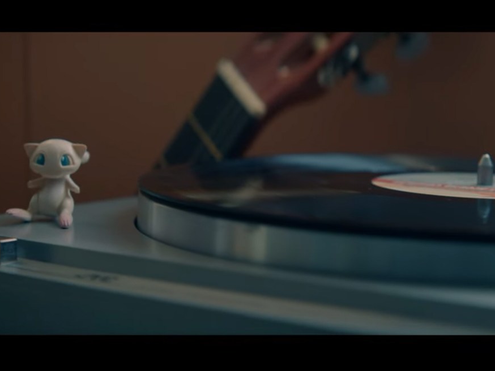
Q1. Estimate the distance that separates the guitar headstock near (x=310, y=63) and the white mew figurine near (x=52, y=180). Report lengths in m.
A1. 0.245 m

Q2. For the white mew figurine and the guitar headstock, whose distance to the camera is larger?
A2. the guitar headstock

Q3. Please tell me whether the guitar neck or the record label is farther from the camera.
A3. the guitar neck

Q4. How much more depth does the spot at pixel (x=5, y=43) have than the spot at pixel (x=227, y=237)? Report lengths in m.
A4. 0.390 m

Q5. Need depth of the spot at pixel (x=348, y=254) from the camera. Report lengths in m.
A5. 0.467 m

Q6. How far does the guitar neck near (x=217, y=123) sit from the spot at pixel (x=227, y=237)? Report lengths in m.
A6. 0.266 m

